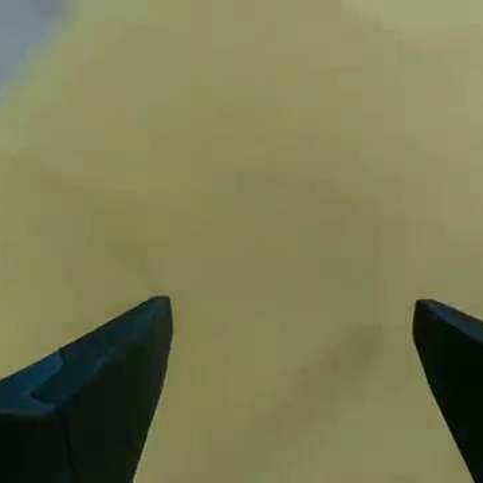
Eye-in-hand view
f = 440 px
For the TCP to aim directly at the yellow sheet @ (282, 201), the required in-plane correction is 0.4 cm left and 2.6 cm up.
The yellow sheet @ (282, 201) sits 11.2 cm from the camera.
